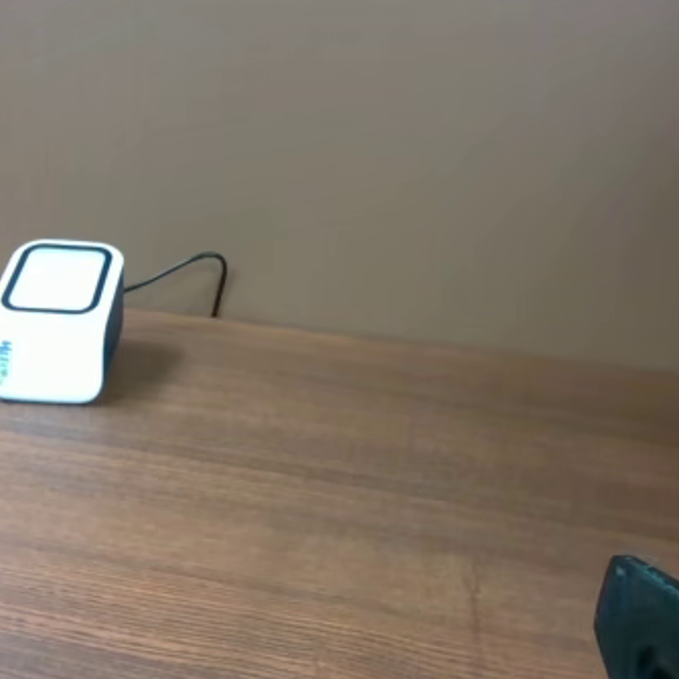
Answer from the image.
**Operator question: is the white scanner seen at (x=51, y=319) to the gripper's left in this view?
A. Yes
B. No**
A

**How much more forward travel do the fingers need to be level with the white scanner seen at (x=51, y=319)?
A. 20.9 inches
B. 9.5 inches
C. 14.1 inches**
C

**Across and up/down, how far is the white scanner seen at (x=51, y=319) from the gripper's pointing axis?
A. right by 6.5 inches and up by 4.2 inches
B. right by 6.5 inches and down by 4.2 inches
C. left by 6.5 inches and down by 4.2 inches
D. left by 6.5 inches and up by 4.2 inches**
C

